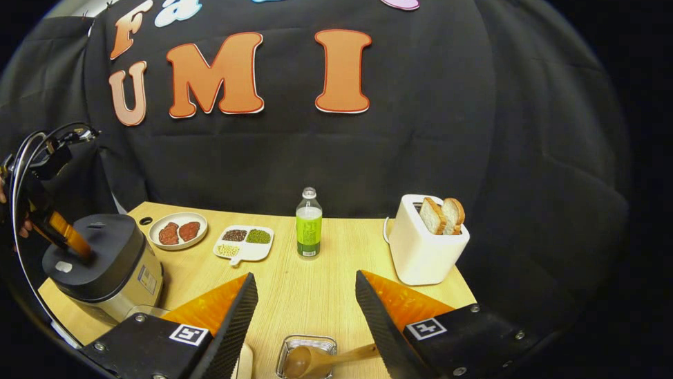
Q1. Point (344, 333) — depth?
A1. around 32.8 cm

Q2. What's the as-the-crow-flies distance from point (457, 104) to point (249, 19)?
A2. around 74.2 cm

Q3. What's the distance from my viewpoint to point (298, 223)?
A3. around 49.8 cm

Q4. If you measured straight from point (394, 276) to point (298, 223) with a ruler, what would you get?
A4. around 27.4 cm

